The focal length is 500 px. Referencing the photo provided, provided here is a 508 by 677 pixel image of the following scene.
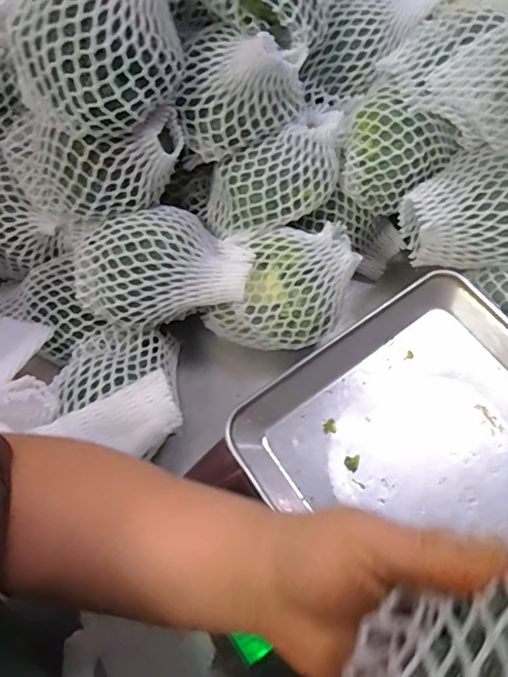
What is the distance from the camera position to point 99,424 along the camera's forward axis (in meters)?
0.413

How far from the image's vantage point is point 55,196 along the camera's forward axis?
472 mm

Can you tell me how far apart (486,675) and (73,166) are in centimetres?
44.2

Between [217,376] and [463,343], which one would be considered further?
[217,376]

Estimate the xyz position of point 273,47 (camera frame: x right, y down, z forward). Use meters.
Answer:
(0.016, -0.244, 0.400)

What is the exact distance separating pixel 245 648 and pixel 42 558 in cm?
19.9

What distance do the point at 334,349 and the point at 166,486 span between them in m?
0.173

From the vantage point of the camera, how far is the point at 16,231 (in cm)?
50.1

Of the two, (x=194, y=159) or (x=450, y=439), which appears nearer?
(x=450, y=439)

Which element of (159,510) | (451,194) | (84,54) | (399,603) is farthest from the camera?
(451,194)

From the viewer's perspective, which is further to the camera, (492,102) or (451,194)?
(451,194)

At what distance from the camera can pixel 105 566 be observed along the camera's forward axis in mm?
286

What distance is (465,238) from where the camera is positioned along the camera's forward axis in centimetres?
45.0

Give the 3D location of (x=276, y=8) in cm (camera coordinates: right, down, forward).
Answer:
(1.9, -28.4, 40.9)

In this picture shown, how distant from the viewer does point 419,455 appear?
0.376m

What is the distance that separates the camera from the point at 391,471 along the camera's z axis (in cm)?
37.2

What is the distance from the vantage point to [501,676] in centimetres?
15.7

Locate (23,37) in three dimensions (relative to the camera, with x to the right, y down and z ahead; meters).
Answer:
(-0.176, -0.230, 0.369)

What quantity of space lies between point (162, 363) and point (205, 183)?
0.198 m

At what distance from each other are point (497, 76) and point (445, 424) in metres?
0.293

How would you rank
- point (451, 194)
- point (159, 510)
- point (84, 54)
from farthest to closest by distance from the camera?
1. point (451, 194)
2. point (84, 54)
3. point (159, 510)

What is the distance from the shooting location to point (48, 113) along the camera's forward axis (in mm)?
416

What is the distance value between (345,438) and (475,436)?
9.8 centimetres
